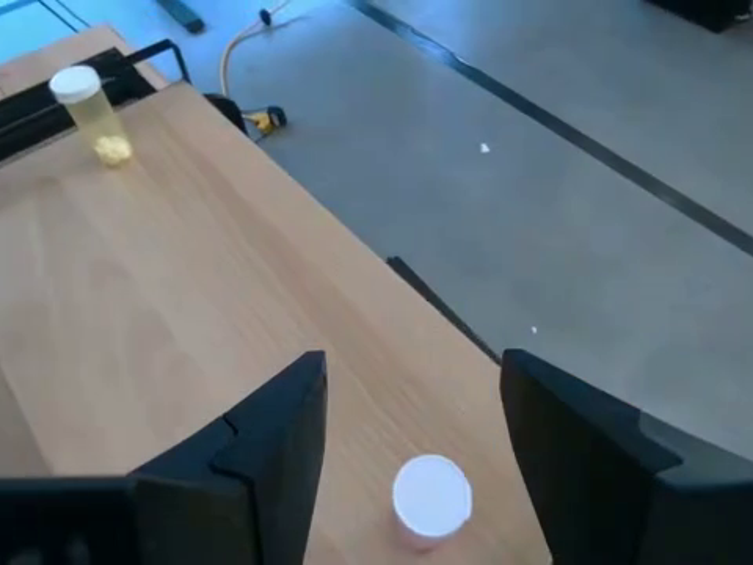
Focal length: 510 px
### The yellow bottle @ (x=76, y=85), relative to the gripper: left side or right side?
Left

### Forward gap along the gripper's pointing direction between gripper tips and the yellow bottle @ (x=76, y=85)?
About 22.5cm

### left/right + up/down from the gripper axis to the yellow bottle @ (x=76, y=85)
Left by 18.9cm, up by 6.0cm

